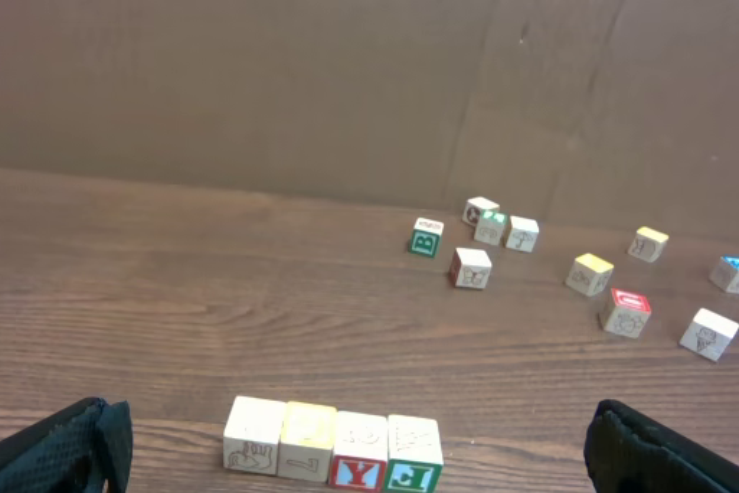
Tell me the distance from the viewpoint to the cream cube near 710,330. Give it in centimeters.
Its depth is about 40.3 centimeters.
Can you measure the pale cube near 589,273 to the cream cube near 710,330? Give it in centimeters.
I get 11.0 centimeters.
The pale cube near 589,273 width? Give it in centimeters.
That'd be about 3.8 centimeters.
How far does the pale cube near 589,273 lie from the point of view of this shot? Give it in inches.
It's roughly 18.7 inches from the lens.
